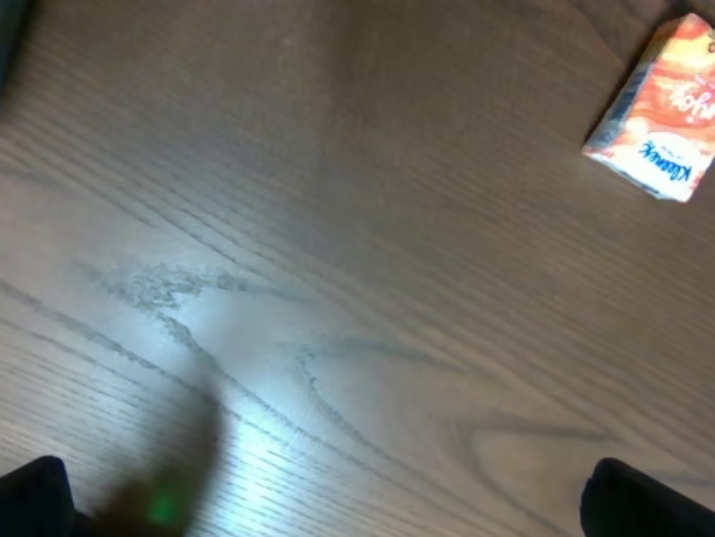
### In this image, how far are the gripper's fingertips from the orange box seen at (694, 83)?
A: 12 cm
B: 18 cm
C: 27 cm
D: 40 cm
C

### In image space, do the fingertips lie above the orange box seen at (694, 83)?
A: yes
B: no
B

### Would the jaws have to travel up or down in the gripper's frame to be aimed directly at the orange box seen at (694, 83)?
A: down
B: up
B

